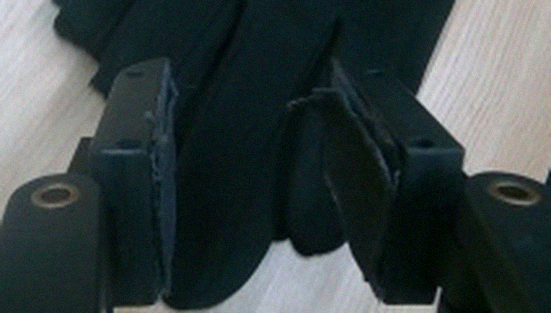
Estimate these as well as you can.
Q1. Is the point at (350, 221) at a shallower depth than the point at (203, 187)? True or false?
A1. true

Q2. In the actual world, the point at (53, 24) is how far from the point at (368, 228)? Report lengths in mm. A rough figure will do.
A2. Straight line: 117mm.

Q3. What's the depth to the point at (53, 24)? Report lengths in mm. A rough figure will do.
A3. Approximately 160mm.

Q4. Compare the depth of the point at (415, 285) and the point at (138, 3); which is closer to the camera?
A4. The point at (415, 285) is nearer the lens.

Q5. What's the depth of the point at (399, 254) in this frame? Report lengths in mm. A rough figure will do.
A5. About 89mm from the camera.

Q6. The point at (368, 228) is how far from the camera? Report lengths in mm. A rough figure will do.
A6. Its depth is about 93mm.

